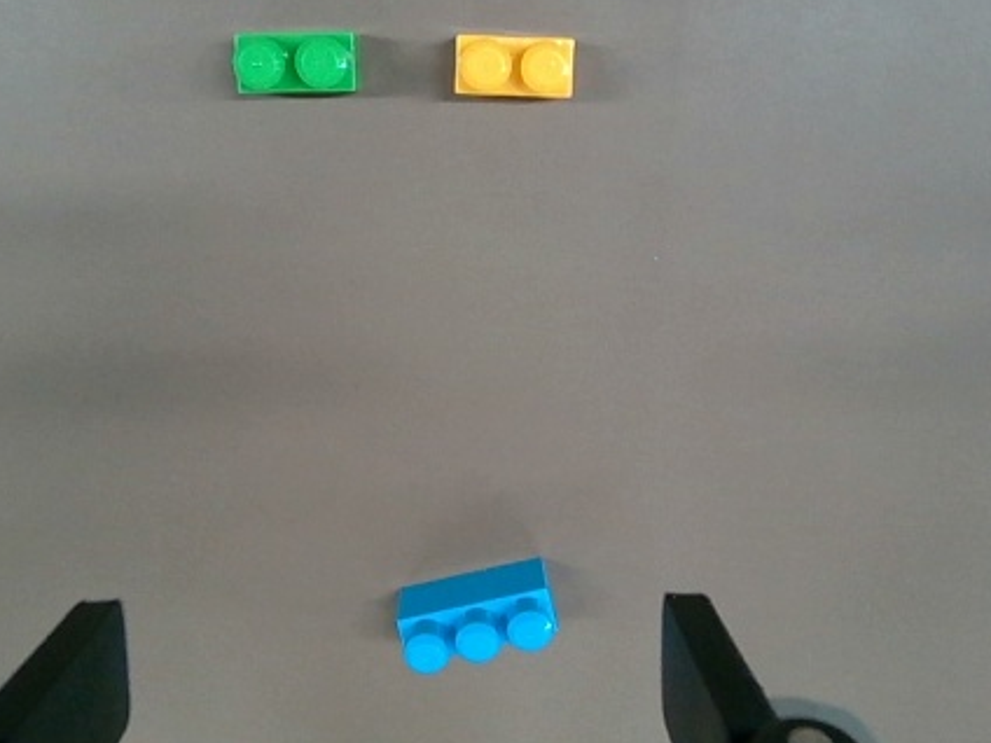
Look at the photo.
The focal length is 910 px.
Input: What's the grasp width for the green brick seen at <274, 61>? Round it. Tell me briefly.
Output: The green brick seen at <274, 61> measures 3 centimeters across.
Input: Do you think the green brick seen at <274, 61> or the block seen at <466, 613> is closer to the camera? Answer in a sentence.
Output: Between the green brick seen at <274, 61> and the block seen at <466, 613>, the lens is nearest to the green brick.
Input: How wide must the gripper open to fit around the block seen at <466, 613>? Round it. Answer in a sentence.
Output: To grasp the block seen at <466, 613>, the gripper must open about 6 centimeters.
